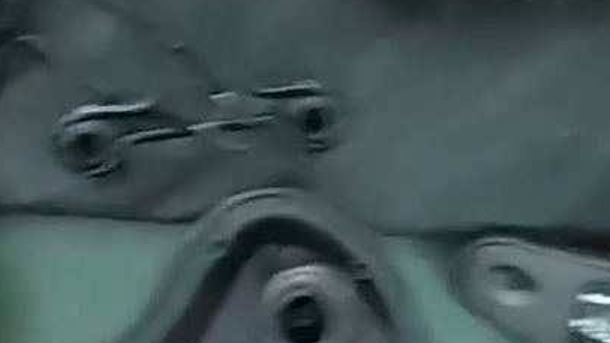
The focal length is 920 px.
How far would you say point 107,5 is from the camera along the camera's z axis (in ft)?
1.688

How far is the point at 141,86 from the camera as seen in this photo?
52.4cm

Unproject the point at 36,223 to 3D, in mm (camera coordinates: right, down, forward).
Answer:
(-165, 33, 552)

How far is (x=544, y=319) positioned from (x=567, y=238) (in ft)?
0.209

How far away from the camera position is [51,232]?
552 millimetres

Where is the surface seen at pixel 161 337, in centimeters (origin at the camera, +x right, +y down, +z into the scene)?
(-7.3, 8.4, 46.3)

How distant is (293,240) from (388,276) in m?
0.051

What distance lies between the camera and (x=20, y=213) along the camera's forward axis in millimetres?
538

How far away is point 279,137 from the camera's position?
523 mm

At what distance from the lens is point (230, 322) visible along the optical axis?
48.1cm

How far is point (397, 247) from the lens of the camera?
0.517m

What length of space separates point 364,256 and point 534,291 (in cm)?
8.5

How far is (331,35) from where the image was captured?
0.515m

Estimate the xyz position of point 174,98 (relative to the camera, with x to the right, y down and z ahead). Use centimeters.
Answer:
(-7.6, -4.2, 52.4)

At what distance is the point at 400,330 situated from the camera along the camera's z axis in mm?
476

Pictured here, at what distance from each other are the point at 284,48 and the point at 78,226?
6.77 inches

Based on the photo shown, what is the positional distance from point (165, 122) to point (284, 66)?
7.4 centimetres

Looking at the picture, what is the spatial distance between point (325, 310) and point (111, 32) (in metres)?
0.205
